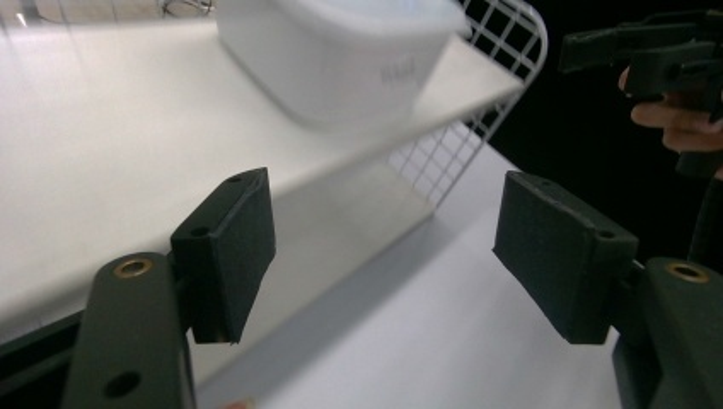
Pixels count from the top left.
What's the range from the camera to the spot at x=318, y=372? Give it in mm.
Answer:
About 315 mm.
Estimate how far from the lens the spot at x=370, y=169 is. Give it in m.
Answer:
About 0.502 m.
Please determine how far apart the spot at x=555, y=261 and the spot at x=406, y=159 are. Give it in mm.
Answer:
About 471 mm.
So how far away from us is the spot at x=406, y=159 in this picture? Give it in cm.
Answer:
About 54.9 cm.
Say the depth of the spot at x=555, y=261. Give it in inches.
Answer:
About 3.4 in.
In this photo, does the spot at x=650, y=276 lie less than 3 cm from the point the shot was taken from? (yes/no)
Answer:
No.
